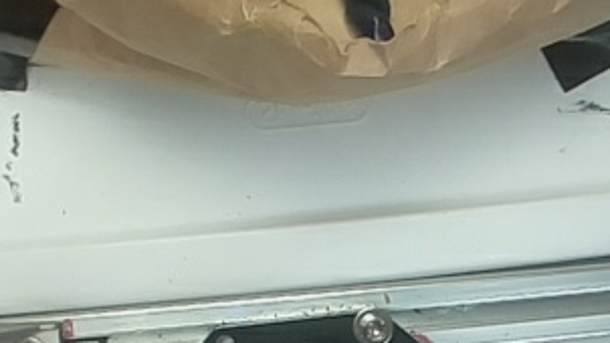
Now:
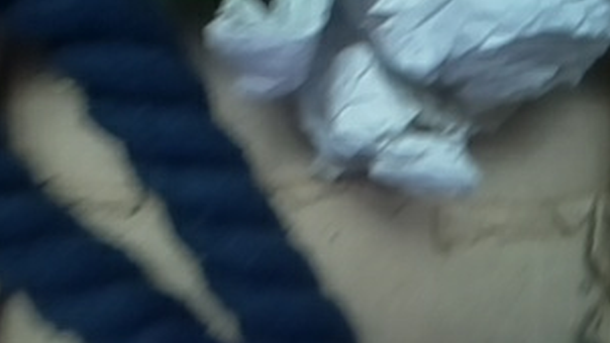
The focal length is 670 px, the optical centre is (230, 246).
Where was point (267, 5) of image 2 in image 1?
out of view
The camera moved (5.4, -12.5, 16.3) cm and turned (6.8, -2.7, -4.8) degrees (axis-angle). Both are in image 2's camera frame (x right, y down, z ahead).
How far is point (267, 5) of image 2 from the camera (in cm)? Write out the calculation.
Same point in image 1: out of view, so can't triangulate
Depth by eye ≈ 9.9 cm
